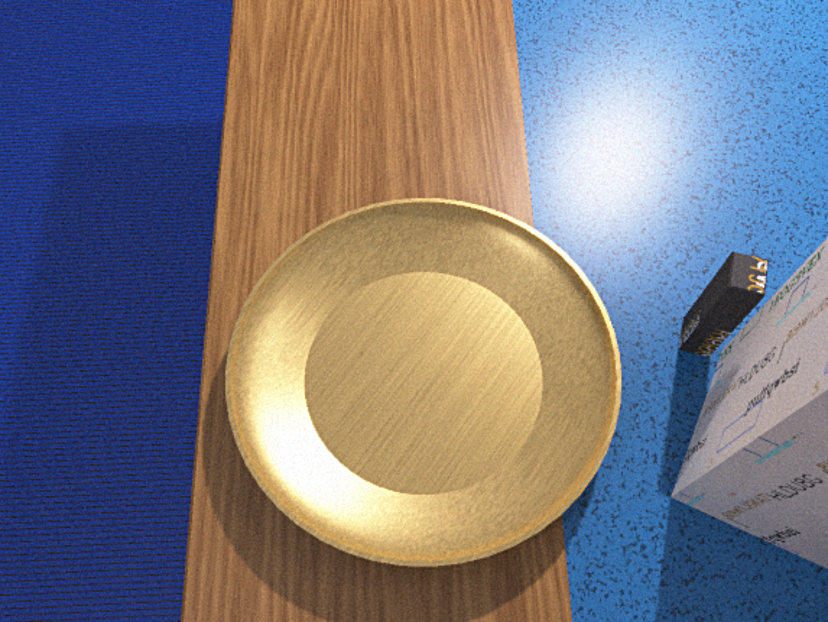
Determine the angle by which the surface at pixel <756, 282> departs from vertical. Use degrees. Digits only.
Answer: 89
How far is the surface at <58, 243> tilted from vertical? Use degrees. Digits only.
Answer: 90
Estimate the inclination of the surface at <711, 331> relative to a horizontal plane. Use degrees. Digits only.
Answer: 90
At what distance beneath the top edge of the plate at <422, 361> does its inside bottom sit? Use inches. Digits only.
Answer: 0.7
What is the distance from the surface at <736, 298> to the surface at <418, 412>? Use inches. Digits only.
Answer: 5.8
